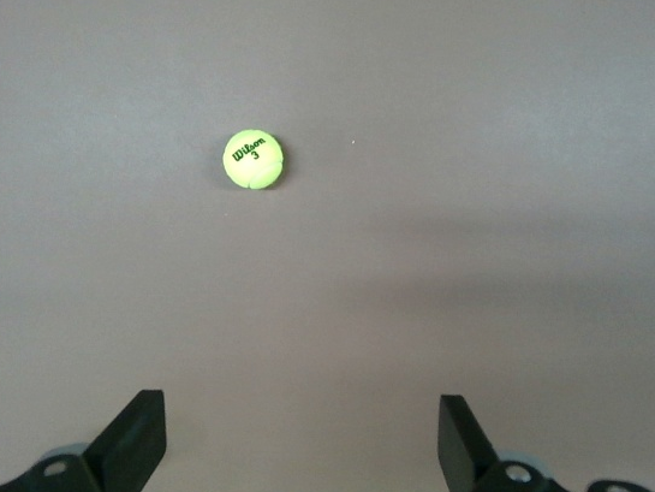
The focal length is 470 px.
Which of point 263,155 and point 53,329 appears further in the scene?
point 53,329

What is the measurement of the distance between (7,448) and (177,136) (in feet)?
1.603

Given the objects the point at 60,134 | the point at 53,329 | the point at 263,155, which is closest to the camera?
the point at 263,155

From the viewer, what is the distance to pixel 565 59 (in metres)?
0.571

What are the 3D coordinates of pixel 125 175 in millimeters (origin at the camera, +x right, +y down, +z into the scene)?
(-252, -89, 582)

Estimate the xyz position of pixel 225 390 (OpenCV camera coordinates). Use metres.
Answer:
(-0.139, 0.196, 0.633)

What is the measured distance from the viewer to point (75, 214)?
0.588 metres

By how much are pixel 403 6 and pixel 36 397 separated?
2.280 ft

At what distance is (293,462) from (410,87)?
52.8 centimetres

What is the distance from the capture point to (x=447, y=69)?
1.870ft

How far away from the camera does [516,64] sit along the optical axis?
571 millimetres

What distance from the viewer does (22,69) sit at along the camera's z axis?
558mm

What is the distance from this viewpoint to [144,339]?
24.34 inches

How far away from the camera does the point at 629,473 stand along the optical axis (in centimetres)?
66.9

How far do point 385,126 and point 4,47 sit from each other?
0.466m

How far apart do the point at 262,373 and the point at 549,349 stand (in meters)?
0.394

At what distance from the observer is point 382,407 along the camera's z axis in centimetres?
64.2

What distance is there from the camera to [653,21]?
566mm

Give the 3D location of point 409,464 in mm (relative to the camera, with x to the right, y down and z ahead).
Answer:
(116, 311, 658)

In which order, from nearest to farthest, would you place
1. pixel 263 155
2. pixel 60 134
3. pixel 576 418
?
1. pixel 263 155
2. pixel 60 134
3. pixel 576 418

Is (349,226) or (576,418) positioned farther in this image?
(576,418)

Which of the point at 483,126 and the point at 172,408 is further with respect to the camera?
the point at 172,408

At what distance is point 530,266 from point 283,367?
35.7cm
